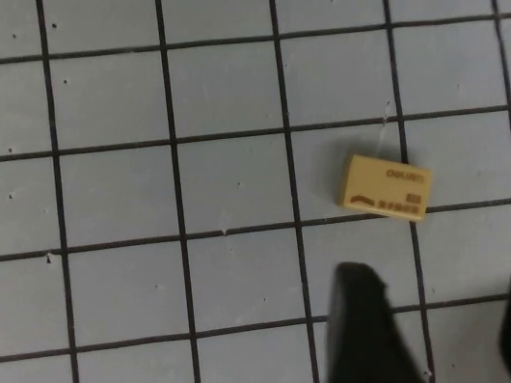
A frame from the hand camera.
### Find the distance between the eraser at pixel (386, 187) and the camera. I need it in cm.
23.0 cm

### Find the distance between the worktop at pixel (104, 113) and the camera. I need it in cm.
23.8 cm

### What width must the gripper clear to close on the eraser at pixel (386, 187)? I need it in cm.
2.2 cm

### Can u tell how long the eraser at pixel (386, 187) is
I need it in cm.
3.4 cm

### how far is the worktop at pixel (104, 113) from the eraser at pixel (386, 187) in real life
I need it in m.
0.117 m

